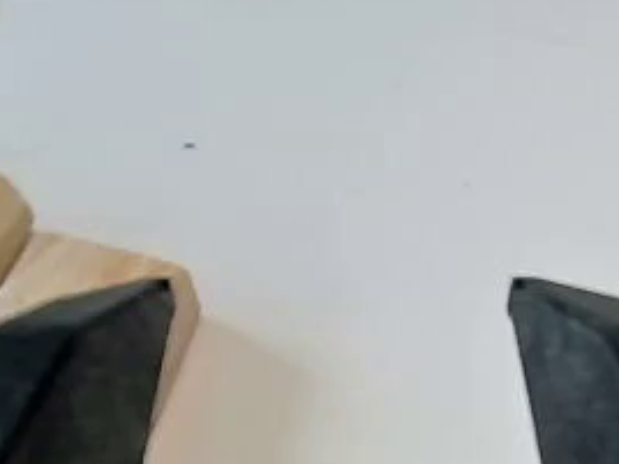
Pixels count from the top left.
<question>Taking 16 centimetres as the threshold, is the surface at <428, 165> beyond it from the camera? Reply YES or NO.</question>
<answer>YES</answer>
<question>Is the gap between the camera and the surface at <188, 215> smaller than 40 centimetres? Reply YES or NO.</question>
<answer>YES</answer>
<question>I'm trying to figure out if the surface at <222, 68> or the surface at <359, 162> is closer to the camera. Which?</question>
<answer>the surface at <359, 162></answer>
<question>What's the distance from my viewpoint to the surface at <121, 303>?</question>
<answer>roughly 8.8 centimetres</answer>
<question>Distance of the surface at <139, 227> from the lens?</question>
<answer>roughly 18.7 centimetres</answer>
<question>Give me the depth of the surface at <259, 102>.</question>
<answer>roughly 23.3 centimetres</answer>
